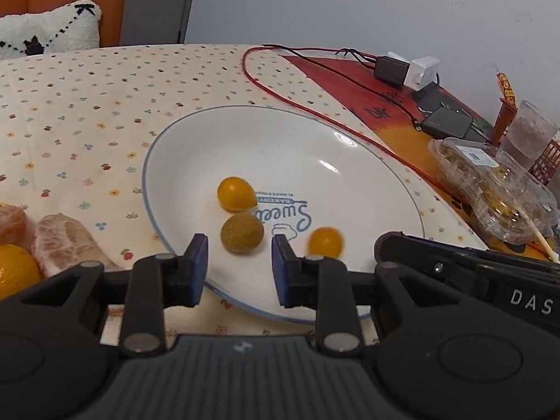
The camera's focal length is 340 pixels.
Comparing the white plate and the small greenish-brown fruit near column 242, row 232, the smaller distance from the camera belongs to the small greenish-brown fruit.
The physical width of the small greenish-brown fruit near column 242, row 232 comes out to 1.1 in.
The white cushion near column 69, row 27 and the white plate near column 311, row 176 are 25.4 in apart.
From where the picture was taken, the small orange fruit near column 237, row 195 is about 9.3 in away.
